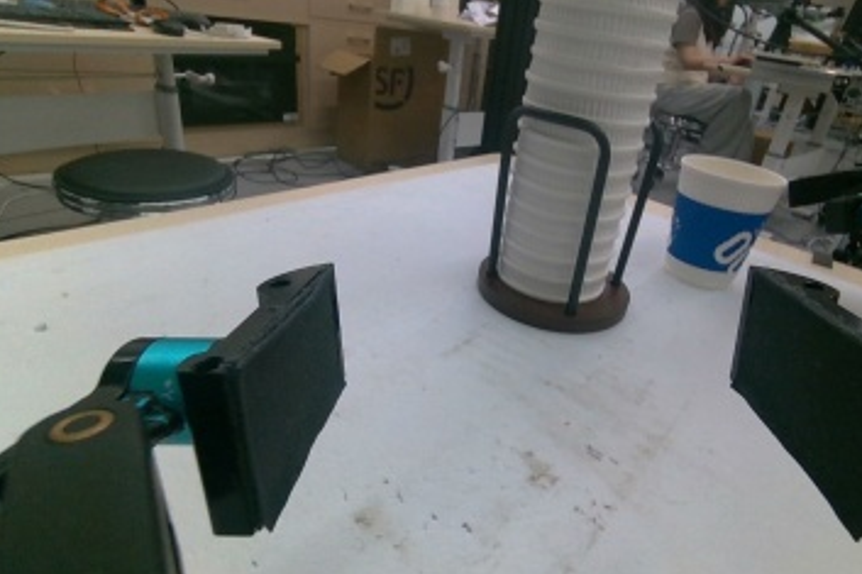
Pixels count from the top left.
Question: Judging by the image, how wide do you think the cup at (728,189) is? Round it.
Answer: 6 cm

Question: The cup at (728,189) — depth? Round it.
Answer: 39 cm

